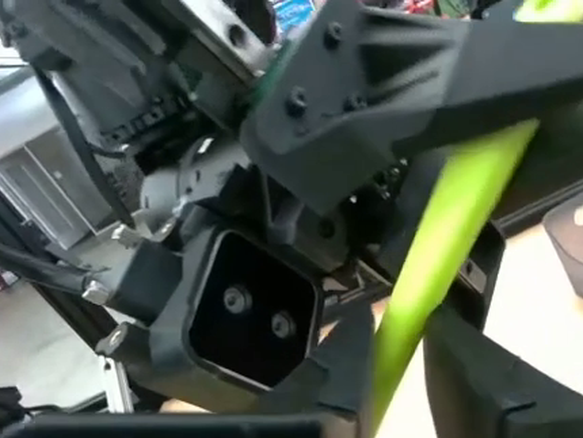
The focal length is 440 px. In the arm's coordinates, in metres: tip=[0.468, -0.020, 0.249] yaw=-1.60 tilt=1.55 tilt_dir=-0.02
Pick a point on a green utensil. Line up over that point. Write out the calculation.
Green utensil: pixel (438, 258)
Where the gripper would land: (394, 321)
Error right in the picture ≈ 0.016 m
Error up in the picture ≈ -0.004 m
Picture right, in the arm's axes = (cos(yaw), sin(yaw)) = (cos(-1.60), sin(-1.60)) = (-0.029, -1.000)
Picture up, in the arm's axes = (-sin(yaw), cos(yaw)) = (1.000, -0.029)
Move = error right × picture right + error up × picture up = 0.016 × (-0.029, -1.000) + (-0.004) × (1.000, -0.029) = (-0.004, -0.016) m
Goal = tip + move = (0.468, -0.020) + (-0.004, -0.016) = (0.464, -0.036) m
Length of the move = √((-0.004)² + (-0.016)²) = 0.016 m
Lined up before moving (within 0.02 m)? 0.016 < 0.02, so yes
